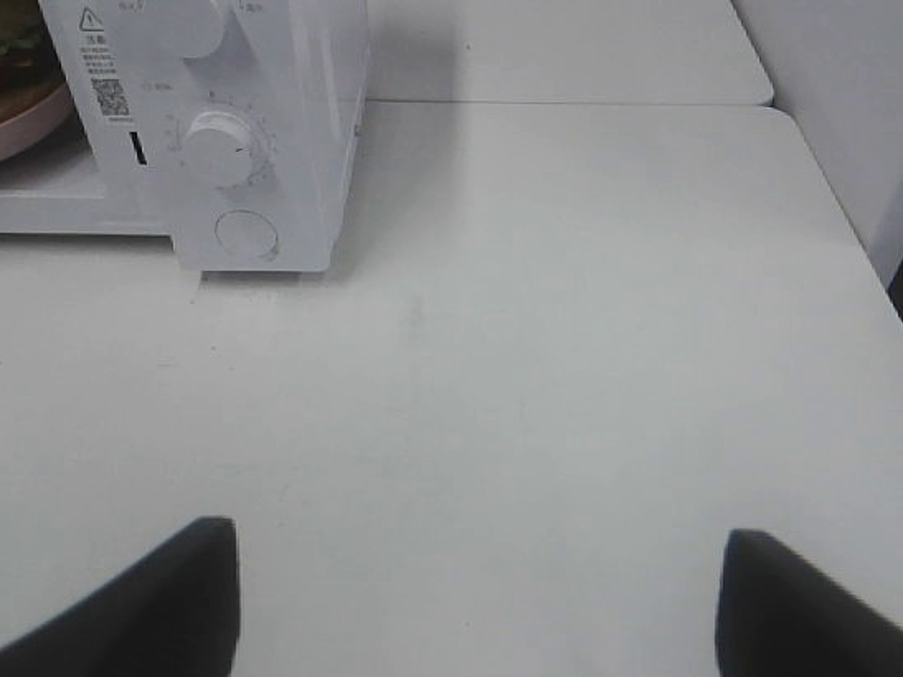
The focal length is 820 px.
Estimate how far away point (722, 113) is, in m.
0.669
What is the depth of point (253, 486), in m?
0.419
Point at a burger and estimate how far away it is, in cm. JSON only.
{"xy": [9, 61], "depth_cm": 51.1}
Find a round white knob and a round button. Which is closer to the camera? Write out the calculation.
Round white knob: pixel (225, 156), depth ≈ 43.4 cm
Round button: pixel (246, 235), depth ≈ 48.8 cm
Depths: 43.4 < 48.8
Closer to the camera: round white knob
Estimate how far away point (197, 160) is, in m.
0.436
